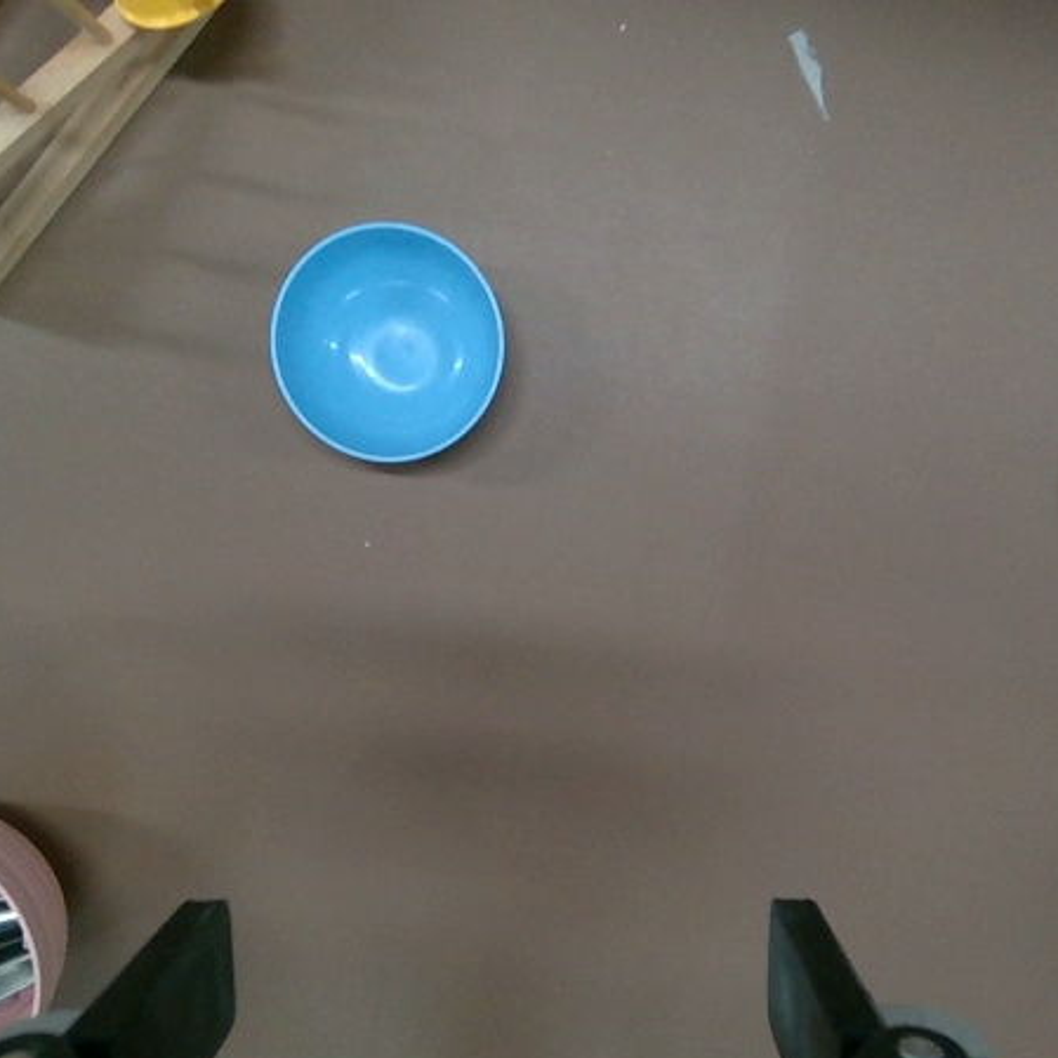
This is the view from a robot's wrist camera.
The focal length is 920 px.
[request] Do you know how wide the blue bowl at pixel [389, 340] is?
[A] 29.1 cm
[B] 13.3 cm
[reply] B
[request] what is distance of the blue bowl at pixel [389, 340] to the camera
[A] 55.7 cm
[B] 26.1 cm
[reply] A
